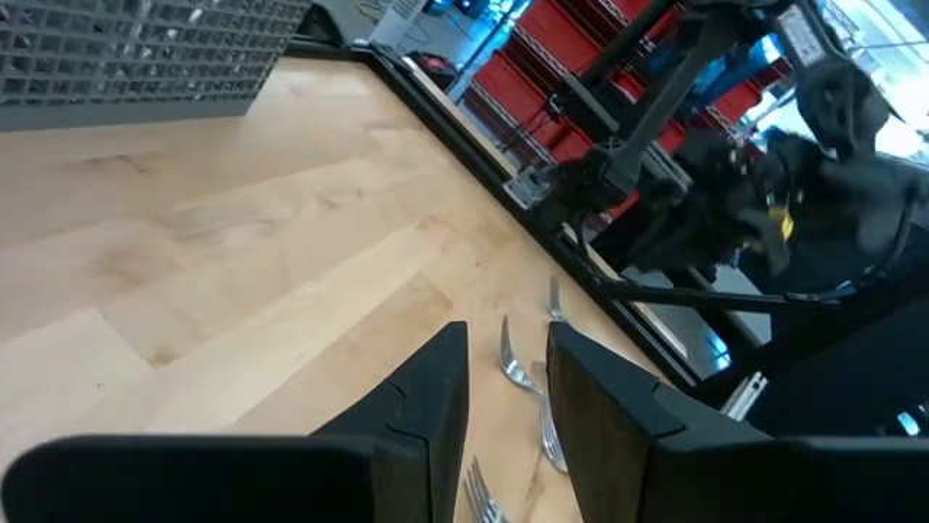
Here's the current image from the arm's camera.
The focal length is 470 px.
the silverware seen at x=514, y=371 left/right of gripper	Right
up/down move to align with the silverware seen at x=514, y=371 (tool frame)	Down by 7.6 inches
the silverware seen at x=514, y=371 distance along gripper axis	11.6 inches
